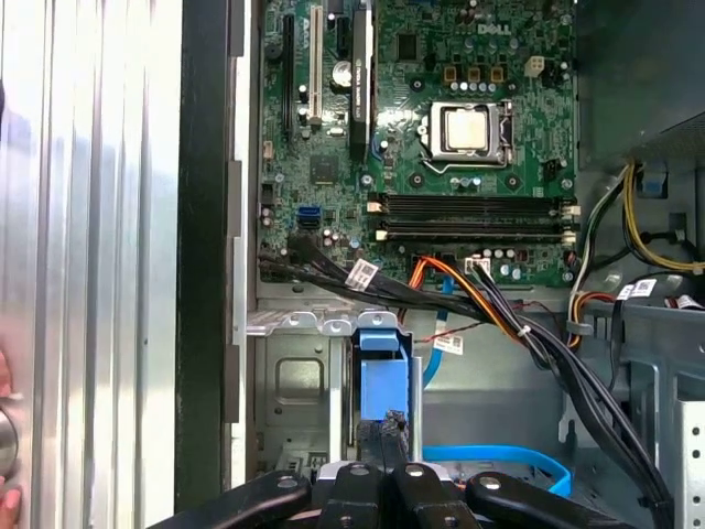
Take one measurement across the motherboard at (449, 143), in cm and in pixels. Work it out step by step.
Real size ≈ 24.4 cm
Edges: (261, 143), (574, 143)
Size in pixels = 574 − 261 = 313 px
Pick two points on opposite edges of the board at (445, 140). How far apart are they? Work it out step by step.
Real size ≈ 24.5 cm
Edges: (262, 138), (574, 143)
Size in pixels = √((574 − 262)² + (143 − 138)²) = 312 px
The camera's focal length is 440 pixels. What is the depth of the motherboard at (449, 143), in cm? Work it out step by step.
Distance from the camera = focal length × real size ÷ size in pixels = 440 × 24.4 ÷ 313 = 34.3 cm
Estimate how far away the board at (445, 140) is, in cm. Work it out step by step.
Distance from the camera = focal length × real size ÷ size in pixels = 440 × 24.5 ÷ 312 = 34.6 cm
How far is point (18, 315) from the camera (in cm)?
34.1
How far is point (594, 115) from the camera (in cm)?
33.1
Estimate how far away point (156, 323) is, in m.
0.35
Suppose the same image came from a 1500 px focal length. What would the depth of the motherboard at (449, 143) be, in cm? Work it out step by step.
Distance from the camera = focal length × real size ÷ size in pixels = 1500 × 24.4 ÷ 313 = 116.9 cm
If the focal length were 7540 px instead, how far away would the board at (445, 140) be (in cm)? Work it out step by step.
Distance from the camera = focal length × real size ÷ size in pixels = 7540 × 24.5 ÷ 312 = 592.1 cm
